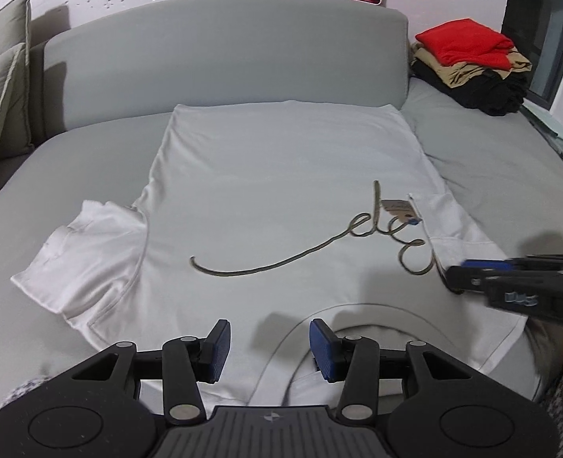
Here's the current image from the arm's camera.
Kindly provide the distance between the sofa seat at column 93, row 151 and the white T-shirt at column 271, row 167. Give it in mm. A rough figure will do. Answer: 326 mm
Distance of the sofa seat at column 93, row 151 from the lens? Give it in mm. A rough figure will do. Answer: 434 mm
Does pixel column 250, row 256 fall at a range of less than 600 mm from the camera? Answer: yes
